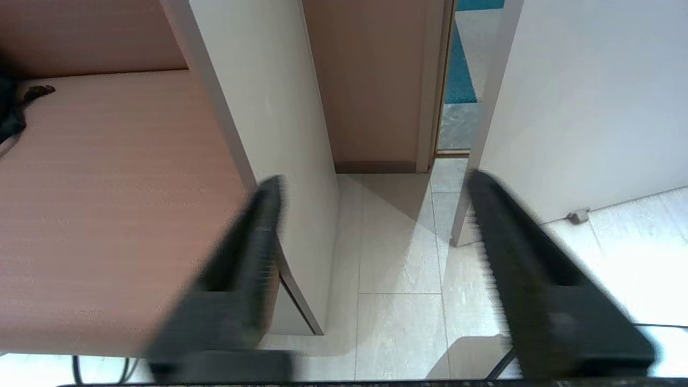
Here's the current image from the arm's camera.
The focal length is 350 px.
<question>how far between the spot at pixel 598,231 and the spot at pixel 234,76
A. 174.5 centimeters B. 85.3 centimeters C. 356.7 centimeters</question>
<answer>B.</answer>
<question>how far behind the spot at pixel 610,76, depth-wise, is the spot at pixel 523,173?
A. 10.6 centimeters B. 6.5 centimeters C. 17.1 centimeters</question>
<answer>C.</answer>
<question>Do you think the spot at pixel 234,76 or the spot at pixel 346,298 is closer to the camera?
A. the spot at pixel 234,76 B. the spot at pixel 346,298</question>
<answer>A.</answer>
<question>Tell me: the spot at pixel 188,43 or the spot at pixel 385,370, which is nearer the camera?
A. the spot at pixel 385,370 B. the spot at pixel 188,43</question>
<answer>B.</answer>
<question>The spot at pixel 598,231: more than 50 centimeters from the lens or not?
A. Yes B. No</question>
<answer>A.</answer>
<question>Distance between the spot at pixel 523,173 and the spot at pixel 610,76 please
A. 22.3 centimeters B. 11.6 centimeters</question>
<answer>A.</answer>
<question>How far apart, point to point, are the spot at pixel 188,43 and the spot at pixel 346,298?
A. 61.7 centimeters B. 91.9 centimeters</question>
<answer>A.</answer>
